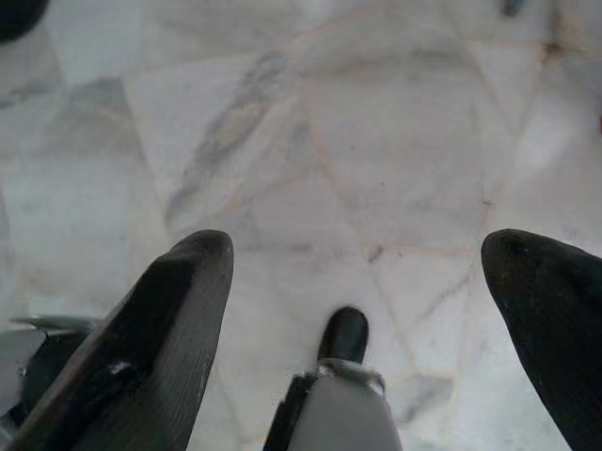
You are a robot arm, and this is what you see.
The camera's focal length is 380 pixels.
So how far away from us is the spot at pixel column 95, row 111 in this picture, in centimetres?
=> 82.5 centimetres
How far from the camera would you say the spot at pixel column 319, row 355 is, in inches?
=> 24.5 inches
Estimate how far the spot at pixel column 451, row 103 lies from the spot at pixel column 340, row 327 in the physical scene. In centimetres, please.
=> 42.2 centimetres
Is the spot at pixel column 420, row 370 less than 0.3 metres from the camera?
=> nope
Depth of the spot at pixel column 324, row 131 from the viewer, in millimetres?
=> 683 millimetres
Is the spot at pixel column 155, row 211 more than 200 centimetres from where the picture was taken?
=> nope
